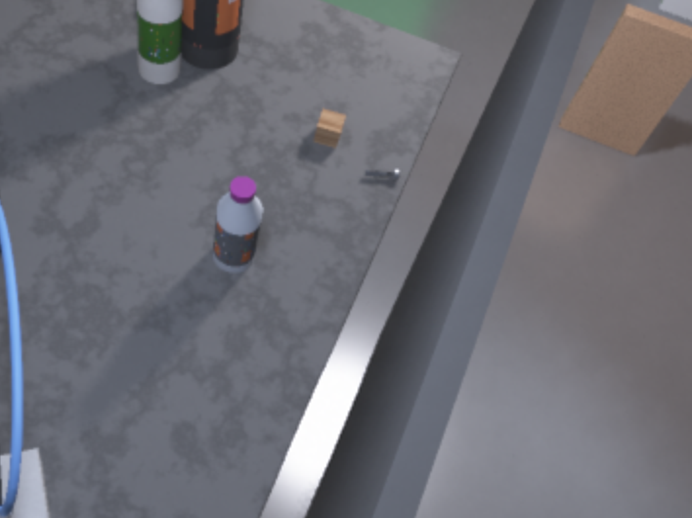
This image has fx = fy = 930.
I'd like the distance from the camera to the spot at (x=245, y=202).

3.5 feet

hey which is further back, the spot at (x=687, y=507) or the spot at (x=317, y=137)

the spot at (x=687, y=507)

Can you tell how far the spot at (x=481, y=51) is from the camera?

9.1 feet

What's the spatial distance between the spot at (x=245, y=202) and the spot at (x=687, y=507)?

4.9 feet

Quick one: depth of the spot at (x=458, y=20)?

9.2 feet

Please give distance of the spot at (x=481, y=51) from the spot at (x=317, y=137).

5.2 feet

